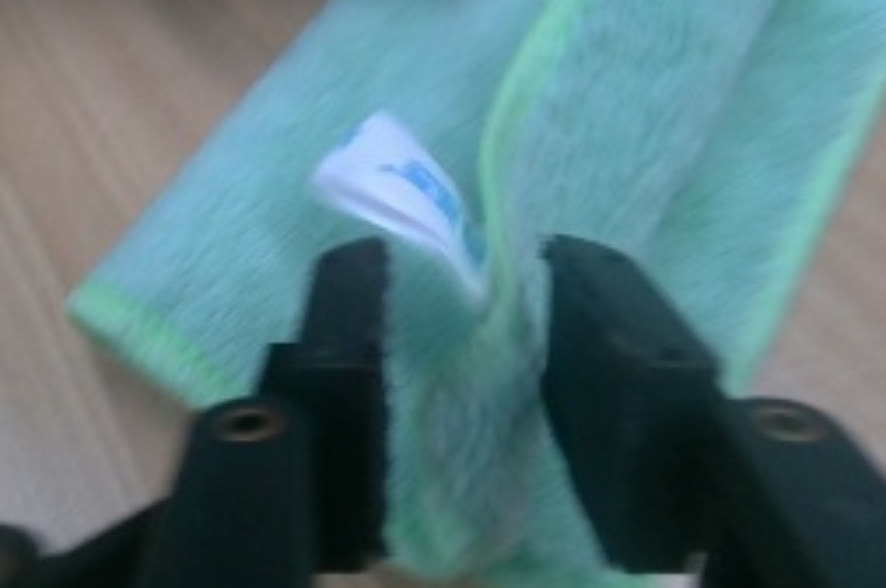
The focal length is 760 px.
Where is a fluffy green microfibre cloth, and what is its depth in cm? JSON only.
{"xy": [635, 78], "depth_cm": 13.3}
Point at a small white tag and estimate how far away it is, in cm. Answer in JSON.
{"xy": [379, 176], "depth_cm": 11.8}
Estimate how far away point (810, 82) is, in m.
0.16
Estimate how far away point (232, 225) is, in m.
0.14
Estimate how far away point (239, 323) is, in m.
0.13
